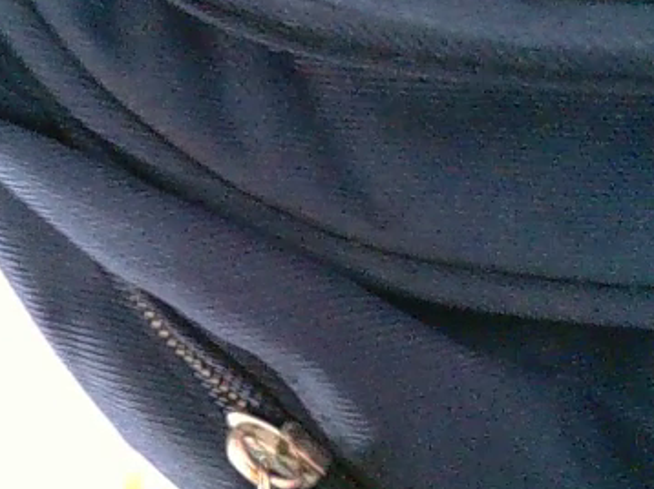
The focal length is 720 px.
> Judging by depth only, is the surface at (x=514, y=340) nearer to the viewer than the surface at (x=10, y=418)? (Y/N)
Y
> what depth is the surface at (x=616, y=447) at
Answer in meters.
Its depth is about 0.102 meters.
> how far is it the surface at (x=510, y=166) to the metal slider at pixel (x=269, y=449)
Answer in meters.
Looks like 0.050 meters.
> How far off is the metal slider at pixel (x=269, y=449) from whoever took this picture, in meters?
Close to 0.094 meters.
> Depth estimate for the surface at (x=510, y=166), please. Answer in meters.
Its depth is about 0.100 meters.
> Tell me how far it is between the surface at (x=10, y=418) and the surface at (x=523, y=389). Answer in meters.
Best guess: 0.127 meters.
> What's the 3D distance the surface at (x=514, y=340) to the surface at (x=103, y=135), in meters?
Looks like 0.064 meters.
